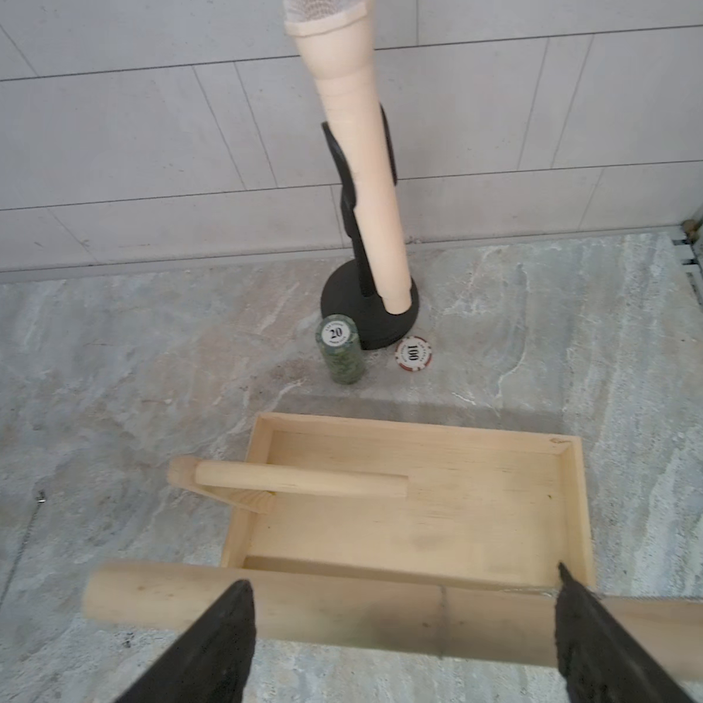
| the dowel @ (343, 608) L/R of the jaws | left |
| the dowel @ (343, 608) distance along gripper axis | 19 millimetres |
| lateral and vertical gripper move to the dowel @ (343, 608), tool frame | 19 millimetres left; 32 millimetres down |
